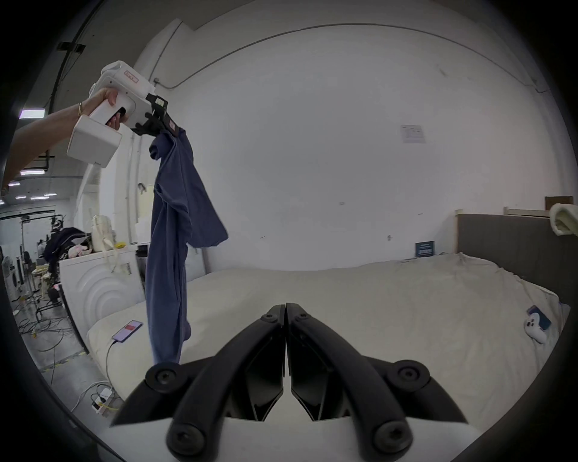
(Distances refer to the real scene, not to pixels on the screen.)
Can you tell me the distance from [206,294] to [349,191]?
1158mm

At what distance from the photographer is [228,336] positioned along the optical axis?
50.3cm

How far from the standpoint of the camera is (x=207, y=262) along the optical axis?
159.3cm

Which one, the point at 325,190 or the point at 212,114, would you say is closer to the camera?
the point at 325,190

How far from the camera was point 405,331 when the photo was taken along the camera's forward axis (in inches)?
15.53

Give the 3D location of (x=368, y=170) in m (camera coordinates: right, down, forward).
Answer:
(0.575, -0.447, 1.116)

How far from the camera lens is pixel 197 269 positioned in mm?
1352

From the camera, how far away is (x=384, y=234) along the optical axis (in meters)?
1.128

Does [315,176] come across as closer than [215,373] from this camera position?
No

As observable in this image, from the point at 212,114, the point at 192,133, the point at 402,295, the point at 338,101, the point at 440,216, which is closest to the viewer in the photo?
the point at 402,295

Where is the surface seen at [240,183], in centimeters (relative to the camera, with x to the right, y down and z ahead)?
(-42.3, -41.7, 140.5)

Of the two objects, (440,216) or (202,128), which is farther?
(202,128)

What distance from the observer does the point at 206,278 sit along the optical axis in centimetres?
114.2

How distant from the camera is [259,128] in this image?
4.293ft

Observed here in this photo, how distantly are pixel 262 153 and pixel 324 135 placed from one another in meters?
0.521

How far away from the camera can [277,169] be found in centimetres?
130.4

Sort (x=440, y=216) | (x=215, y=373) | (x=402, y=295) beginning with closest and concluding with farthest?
(x=215, y=373) < (x=402, y=295) < (x=440, y=216)

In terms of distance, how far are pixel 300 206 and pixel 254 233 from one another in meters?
0.446

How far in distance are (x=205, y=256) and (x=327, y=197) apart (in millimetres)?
1290

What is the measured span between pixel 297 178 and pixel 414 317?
3.774 ft

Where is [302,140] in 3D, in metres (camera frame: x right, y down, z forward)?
(0.108, -0.718, 1.223)

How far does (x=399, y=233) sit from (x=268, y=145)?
1247 mm

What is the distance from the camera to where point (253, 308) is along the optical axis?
0.699 meters
